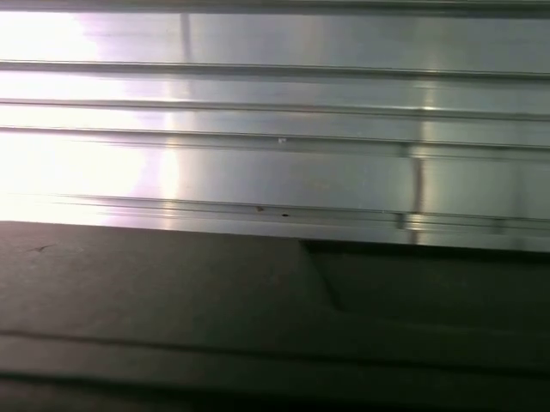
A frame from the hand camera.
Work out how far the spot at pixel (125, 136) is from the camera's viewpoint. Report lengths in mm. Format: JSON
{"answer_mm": 219}
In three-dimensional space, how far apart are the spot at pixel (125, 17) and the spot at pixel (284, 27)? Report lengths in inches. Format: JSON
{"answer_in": 3.7}
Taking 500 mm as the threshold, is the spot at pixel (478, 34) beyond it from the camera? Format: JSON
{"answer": false}
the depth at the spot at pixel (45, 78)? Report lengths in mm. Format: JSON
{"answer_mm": 211}
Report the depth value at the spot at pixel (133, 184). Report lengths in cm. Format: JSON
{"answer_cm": 22.4}
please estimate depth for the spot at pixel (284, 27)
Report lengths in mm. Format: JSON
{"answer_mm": 195}
